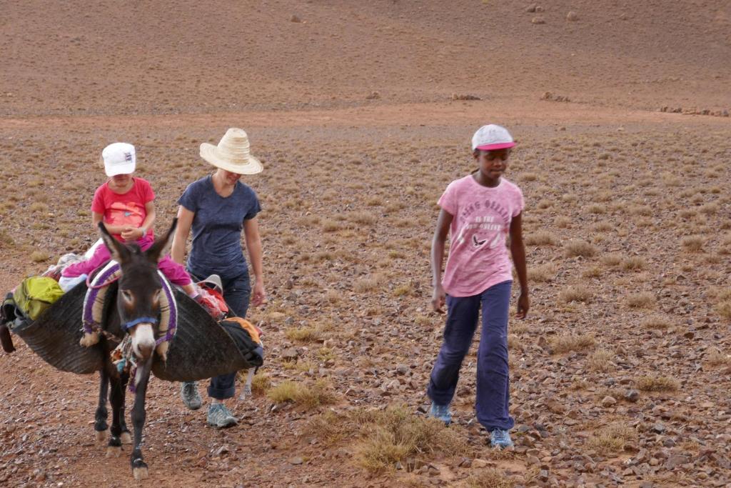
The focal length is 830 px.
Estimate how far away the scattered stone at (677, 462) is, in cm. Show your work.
Edges: (664, 466), (688, 456)
Real size: about 17.0 cm
Size in the image = sqrt((688 - 664)^2 + (466 - 456)^2) = 26 px
Depth = focal length * real size / size in the image = 830 * 17.0 / 26 = 542.7 cm
